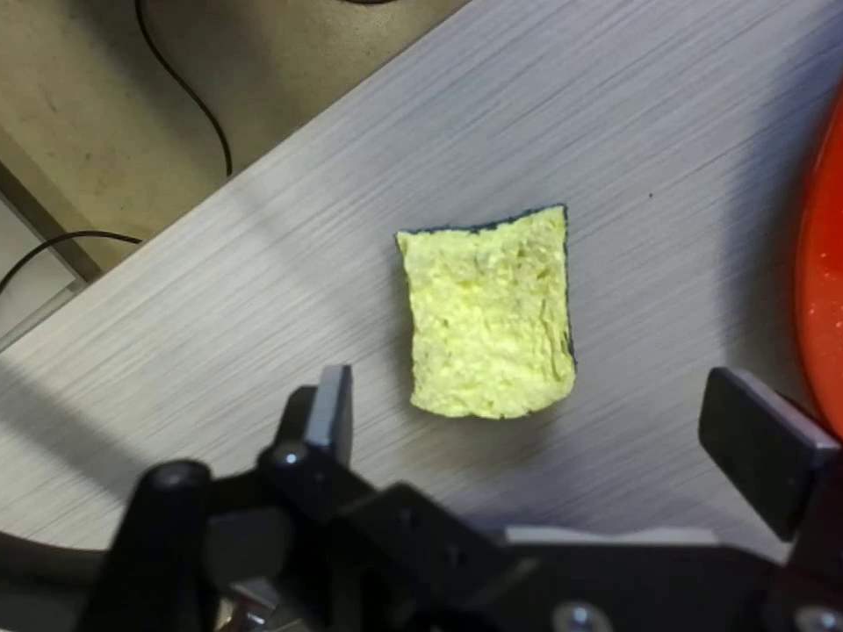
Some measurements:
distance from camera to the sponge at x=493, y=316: 8in
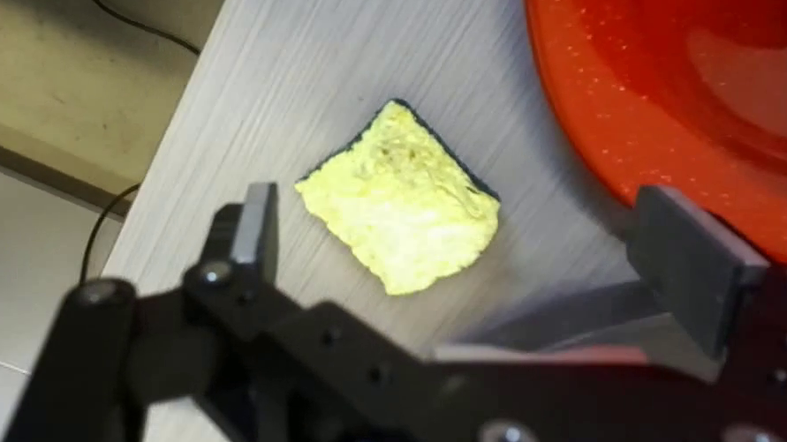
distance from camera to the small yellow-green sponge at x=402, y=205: 9in
